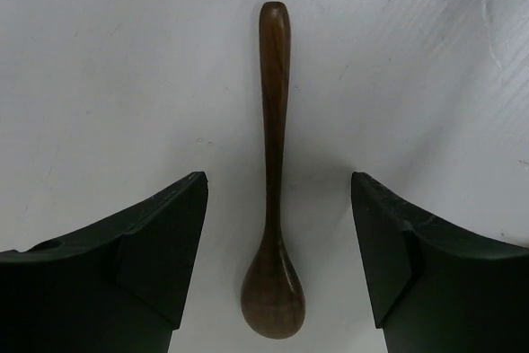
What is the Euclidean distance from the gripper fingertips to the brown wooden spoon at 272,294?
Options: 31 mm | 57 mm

57 mm

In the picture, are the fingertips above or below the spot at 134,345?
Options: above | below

above

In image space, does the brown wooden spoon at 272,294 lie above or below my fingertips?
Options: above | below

below

